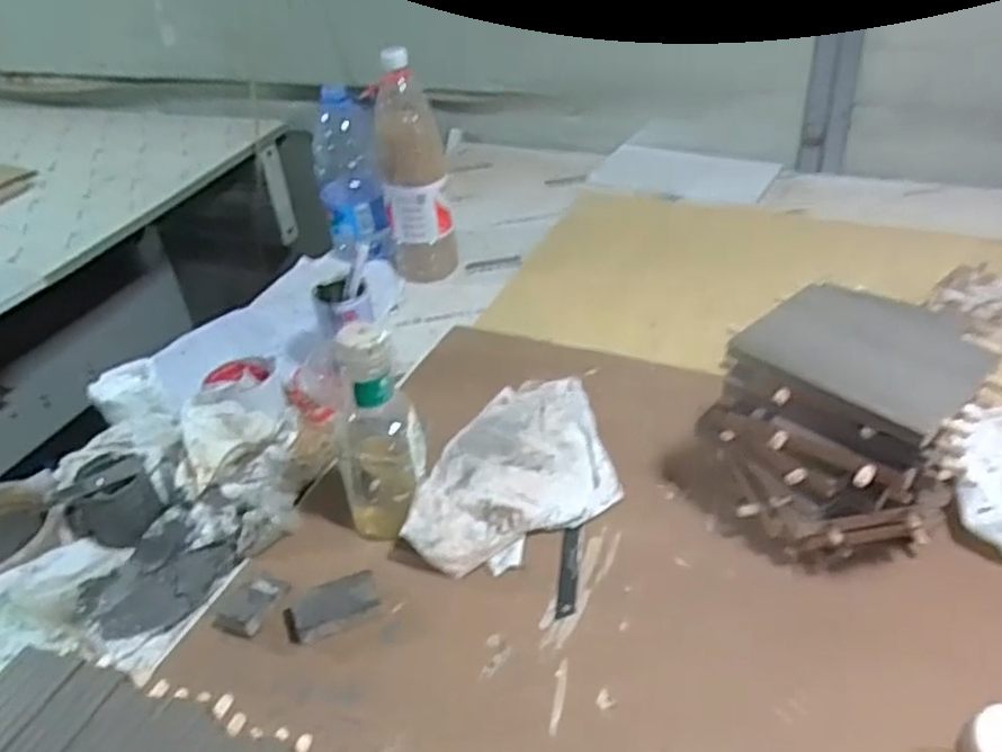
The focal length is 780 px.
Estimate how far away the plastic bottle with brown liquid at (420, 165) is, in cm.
103.8
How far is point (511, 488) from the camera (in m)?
0.704
